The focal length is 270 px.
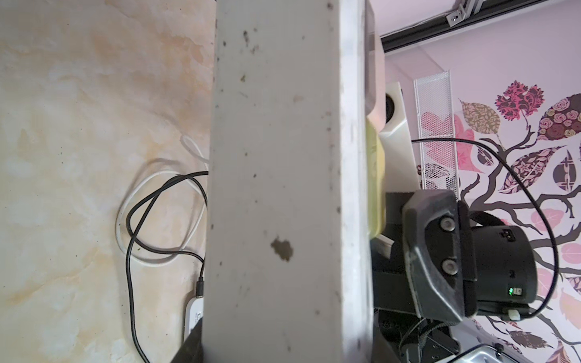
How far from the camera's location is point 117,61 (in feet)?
0.876

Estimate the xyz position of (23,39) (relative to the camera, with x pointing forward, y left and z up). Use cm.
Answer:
(19.6, 20.5, 10.2)

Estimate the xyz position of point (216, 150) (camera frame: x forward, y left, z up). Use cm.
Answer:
(7.2, 2.0, 0.8)

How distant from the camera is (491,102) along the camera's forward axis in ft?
2.163

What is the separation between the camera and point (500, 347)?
0.293m

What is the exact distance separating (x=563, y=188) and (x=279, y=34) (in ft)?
2.666

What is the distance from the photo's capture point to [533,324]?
2.123 feet

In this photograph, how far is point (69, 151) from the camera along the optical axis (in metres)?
0.218

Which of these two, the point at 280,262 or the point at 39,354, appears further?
the point at 39,354

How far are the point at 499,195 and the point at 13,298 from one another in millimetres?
835

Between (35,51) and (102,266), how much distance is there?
0.567 feet

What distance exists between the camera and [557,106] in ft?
2.013

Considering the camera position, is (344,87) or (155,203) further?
(155,203)

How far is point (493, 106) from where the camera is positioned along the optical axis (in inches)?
25.94

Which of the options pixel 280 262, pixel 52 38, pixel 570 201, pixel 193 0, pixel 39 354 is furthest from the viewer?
pixel 570 201

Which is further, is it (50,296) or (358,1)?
(50,296)

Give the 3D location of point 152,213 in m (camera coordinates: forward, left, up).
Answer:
(0.286, 0.149, -0.032)

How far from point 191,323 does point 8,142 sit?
23.6cm

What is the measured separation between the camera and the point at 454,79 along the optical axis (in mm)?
687

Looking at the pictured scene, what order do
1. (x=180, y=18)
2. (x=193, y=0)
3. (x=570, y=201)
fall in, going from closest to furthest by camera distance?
1. (x=180, y=18)
2. (x=193, y=0)
3. (x=570, y=201)

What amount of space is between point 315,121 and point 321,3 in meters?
0.027

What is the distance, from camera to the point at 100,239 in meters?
0.233

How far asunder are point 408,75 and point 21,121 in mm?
772
